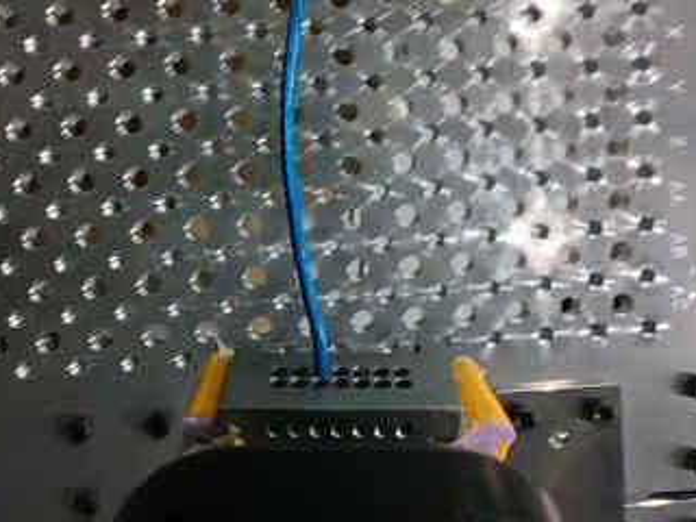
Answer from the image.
The distance from the camera to pixel x=409, y=303 is 25.2 centimeters.
distance from pixel x=601, y=331 to pixel x=142, y=51 is roughly 20.2 centimeters
Along the camera's viewing axis, pixel x=353, y=207 is 24.8 centimeters out.
The camera sees pixel x=433, y=144 at a depth of 24.7 centimeters.
Pixel x=655, y=425 appears at a camera distance of 26.1 centimeters.
The Euclidean distance from pixel x=409, y=303 to pixel x=353, y=207 measures 4.3 centimeters.
